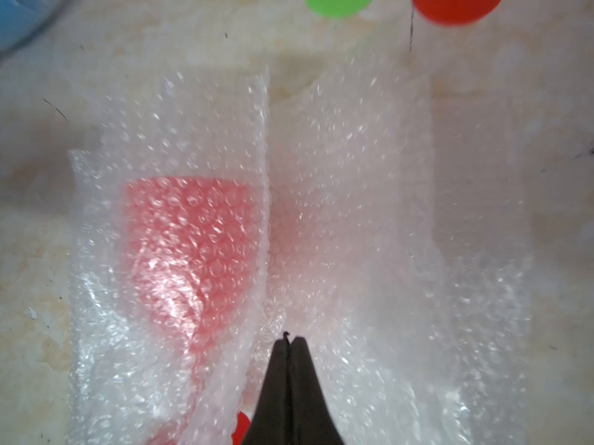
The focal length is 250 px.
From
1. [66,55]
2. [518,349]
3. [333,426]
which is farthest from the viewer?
[66,55]

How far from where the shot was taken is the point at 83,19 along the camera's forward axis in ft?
0.931

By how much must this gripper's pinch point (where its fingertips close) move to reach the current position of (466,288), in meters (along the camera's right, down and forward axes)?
(0.134, -0.002, 0.103)

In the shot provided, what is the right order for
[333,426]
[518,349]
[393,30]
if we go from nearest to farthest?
1. [333,426]
2. [518,349]
3. [393,30]

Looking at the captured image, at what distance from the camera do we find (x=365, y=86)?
0.224 m

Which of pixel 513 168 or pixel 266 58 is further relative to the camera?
pixel 266 58

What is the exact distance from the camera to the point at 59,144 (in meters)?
0.277

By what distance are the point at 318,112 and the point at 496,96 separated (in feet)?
0.473

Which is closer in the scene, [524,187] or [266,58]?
[524,187]

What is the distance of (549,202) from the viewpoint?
196 mm

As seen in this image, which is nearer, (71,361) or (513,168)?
(513,168)

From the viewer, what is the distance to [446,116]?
0.212m

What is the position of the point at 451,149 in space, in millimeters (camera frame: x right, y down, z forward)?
(126, -56, 209)

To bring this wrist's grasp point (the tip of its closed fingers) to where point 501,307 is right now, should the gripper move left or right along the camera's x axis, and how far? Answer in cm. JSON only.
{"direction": "right", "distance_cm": 15.7}

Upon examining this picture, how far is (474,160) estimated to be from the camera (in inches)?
8.13

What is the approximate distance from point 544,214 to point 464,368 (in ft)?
0.410

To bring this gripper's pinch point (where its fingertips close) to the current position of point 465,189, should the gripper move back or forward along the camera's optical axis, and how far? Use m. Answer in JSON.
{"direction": "forward", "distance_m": 0.110}

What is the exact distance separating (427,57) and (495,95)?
0.062 metres

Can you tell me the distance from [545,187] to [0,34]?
1.800ft

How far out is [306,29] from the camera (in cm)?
23.8

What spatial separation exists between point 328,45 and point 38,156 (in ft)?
1.141

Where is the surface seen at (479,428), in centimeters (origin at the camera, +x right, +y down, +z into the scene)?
(13.4, 14.2, 19.1)

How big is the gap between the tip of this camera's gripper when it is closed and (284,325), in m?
0.116

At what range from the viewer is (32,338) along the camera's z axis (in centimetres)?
26.4

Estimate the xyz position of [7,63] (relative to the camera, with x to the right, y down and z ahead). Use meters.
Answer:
(-0.367, -0.187, 0.299)

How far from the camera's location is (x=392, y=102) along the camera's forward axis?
8.65 inches
